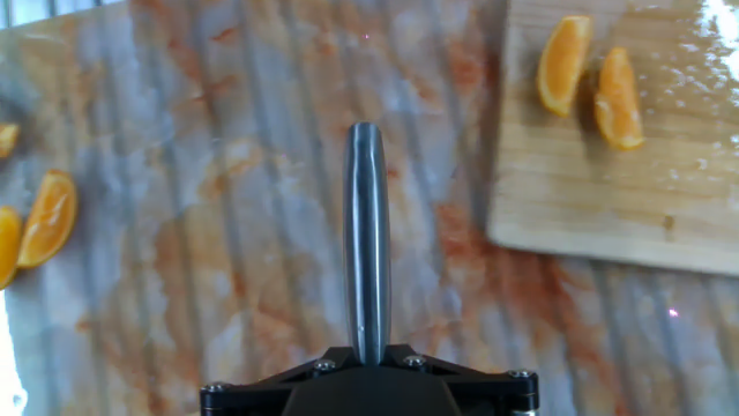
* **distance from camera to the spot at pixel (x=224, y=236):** 43.2 cm
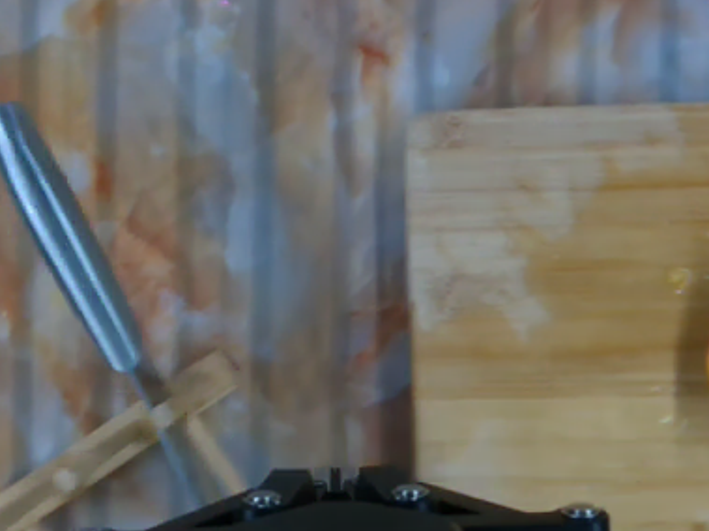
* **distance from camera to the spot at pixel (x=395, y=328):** 42.7 cm
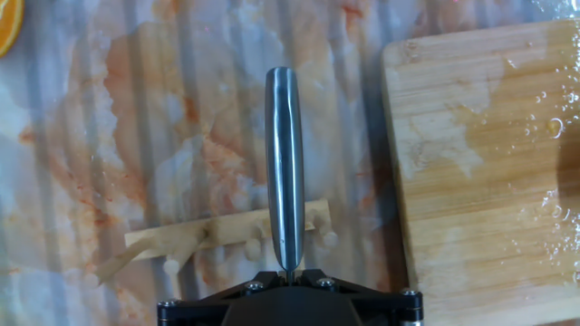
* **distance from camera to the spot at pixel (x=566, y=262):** 32.8 cm
